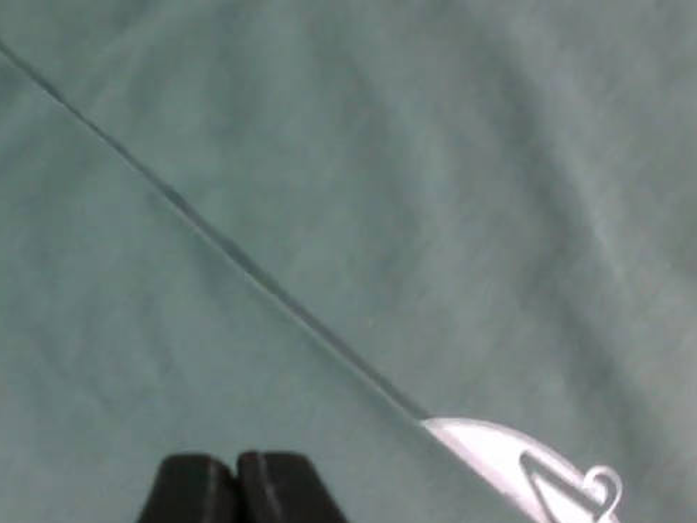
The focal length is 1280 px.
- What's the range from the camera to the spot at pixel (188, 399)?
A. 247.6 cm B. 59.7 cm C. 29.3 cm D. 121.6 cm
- C. 29.3 cm
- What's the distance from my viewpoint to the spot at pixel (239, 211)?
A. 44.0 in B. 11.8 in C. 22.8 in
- B. 11.8 in
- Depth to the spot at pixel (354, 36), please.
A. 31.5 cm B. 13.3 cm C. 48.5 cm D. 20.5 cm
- A. 31.5 cm
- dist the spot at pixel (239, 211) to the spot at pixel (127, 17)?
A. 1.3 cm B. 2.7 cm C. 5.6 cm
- C. 5.6 cm
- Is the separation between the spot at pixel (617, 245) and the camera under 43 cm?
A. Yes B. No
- A. Yes
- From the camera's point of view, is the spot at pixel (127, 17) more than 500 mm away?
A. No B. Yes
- A. No
